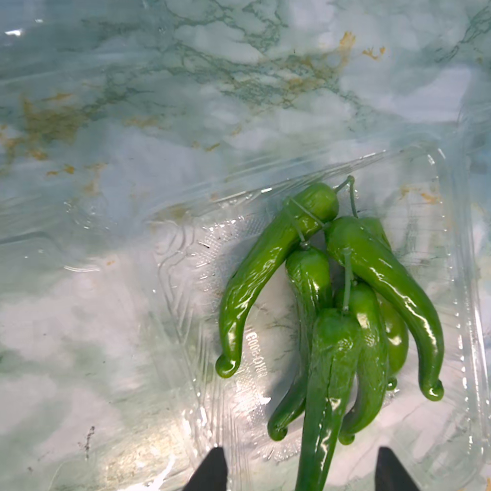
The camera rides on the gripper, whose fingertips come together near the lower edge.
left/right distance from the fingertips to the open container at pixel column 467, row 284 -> 11.8 cm right
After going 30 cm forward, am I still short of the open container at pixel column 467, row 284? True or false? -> false
